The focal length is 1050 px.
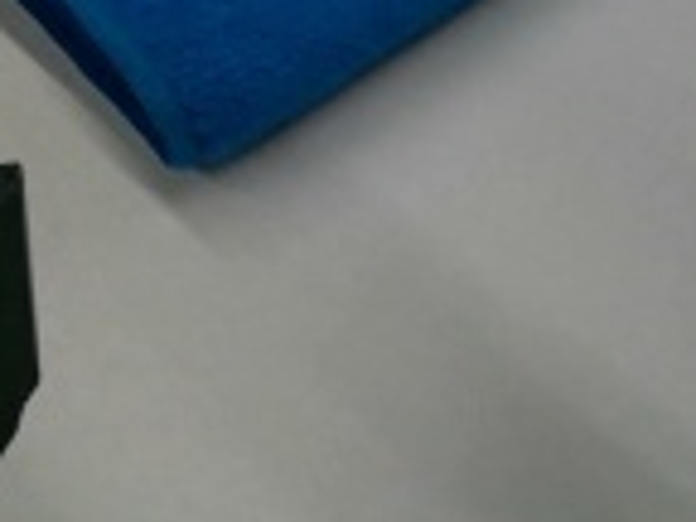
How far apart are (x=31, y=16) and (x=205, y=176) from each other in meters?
0.056

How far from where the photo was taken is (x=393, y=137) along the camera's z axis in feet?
0.588

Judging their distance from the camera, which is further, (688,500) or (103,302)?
(103,302)

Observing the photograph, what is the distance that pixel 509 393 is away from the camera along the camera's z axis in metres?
0.155

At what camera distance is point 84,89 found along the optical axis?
0.192 meters

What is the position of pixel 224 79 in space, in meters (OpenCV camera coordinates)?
(-0.020, -0.029, 0.167)

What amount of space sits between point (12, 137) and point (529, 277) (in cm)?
9.5

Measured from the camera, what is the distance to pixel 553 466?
0.150m

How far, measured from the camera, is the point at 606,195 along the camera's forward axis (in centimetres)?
16.9

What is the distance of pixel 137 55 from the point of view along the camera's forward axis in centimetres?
16.5

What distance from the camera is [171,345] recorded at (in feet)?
0.540

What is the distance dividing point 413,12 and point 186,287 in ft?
0.201

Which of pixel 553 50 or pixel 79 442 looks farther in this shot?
pixel 553 50

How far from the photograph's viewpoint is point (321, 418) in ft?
0.514

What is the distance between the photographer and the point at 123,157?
0.184m

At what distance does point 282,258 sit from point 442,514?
47 mm

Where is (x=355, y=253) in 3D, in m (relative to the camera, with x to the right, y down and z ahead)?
(0.001, -0.001, 0.169)

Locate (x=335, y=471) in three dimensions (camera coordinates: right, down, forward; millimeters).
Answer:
(-2, 29, 153)

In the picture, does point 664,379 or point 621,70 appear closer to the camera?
point 664,379

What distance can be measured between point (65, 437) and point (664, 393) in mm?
88

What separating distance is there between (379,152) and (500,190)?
0.85 inches
